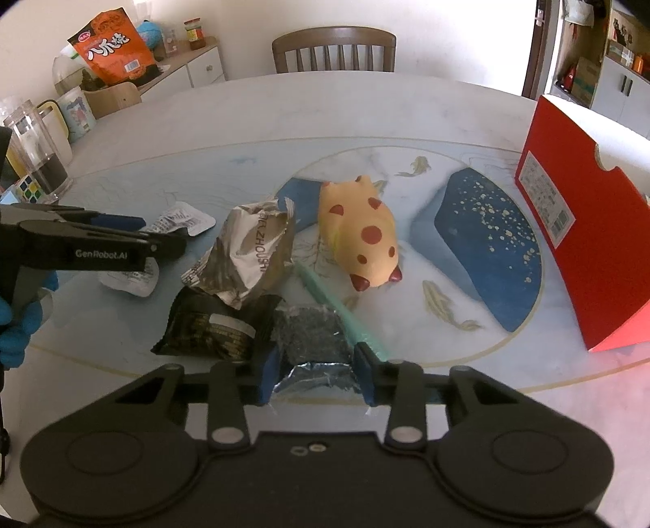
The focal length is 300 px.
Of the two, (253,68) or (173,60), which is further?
(253,68)

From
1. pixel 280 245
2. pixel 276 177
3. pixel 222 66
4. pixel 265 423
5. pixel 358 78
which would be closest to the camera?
pixel 265 423

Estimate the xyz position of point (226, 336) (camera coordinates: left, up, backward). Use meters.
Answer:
(0.051, -0.033, -0.162)

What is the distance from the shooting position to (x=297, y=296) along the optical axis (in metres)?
0.208

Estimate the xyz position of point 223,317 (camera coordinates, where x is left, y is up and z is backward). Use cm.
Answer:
(5.4, -2.3, -16.8)

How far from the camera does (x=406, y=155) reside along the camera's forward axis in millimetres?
305

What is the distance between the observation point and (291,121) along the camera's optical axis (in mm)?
371

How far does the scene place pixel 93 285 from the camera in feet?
0.755

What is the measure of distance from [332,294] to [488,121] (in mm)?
388

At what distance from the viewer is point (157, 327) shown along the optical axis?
20.1 cm

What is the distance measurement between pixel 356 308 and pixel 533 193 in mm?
219

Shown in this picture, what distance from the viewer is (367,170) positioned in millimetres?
289

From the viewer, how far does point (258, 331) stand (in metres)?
0.169

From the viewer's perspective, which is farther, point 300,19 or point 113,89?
point 300,19

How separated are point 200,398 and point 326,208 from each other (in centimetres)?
14.7

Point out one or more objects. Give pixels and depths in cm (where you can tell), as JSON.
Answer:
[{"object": "red box", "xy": [581, 228]}, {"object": "puzzle cube", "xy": [26, 188]}, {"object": "black packet", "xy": [211, 325], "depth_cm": 16.5}, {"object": "teal stick", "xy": [338, 309]}, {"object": "crumpled silver-brown snack bag", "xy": [252, 251], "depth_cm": 17.6}, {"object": "silver-and-black foil packet", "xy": [313, 348], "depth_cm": 13.5}]

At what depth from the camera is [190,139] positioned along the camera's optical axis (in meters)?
0.377

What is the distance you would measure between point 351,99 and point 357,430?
44.1 cm
